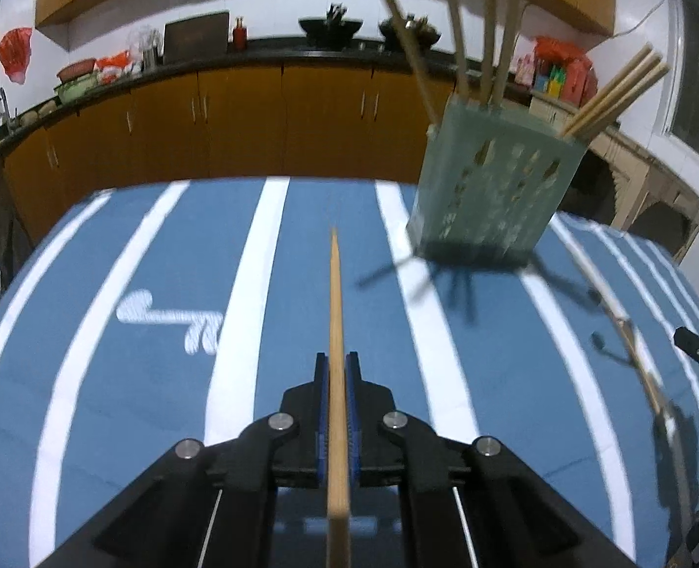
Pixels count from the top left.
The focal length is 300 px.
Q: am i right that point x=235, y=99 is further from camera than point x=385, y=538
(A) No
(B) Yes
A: (B) Yes
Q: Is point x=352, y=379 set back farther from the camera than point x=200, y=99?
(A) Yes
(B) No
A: (B) No
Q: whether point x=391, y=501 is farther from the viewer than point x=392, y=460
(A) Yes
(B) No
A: (A) Yes
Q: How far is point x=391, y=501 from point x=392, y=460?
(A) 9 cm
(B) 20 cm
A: (A) 9 cm
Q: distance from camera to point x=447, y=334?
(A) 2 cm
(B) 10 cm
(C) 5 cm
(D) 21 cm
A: (D) 21 cm
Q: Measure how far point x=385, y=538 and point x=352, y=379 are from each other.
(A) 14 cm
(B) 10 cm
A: (B) 10 cm
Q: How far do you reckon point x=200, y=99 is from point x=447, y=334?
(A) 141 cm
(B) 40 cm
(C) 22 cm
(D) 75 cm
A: (A) 141 cm
